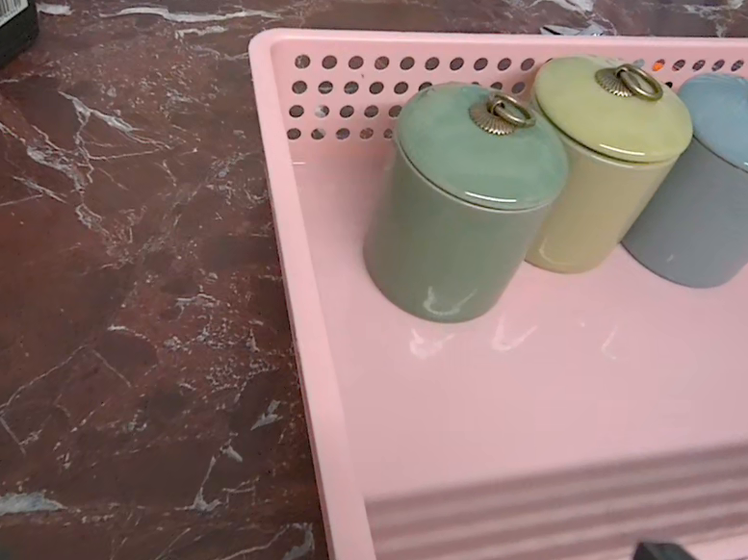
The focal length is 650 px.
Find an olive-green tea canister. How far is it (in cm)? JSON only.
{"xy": [477, 177], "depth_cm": 27.5}
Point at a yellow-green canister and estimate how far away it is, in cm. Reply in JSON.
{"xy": [618, 121], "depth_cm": 30.9}
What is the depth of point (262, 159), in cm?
39.3
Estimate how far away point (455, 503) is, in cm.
27.3
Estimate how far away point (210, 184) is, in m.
0.37
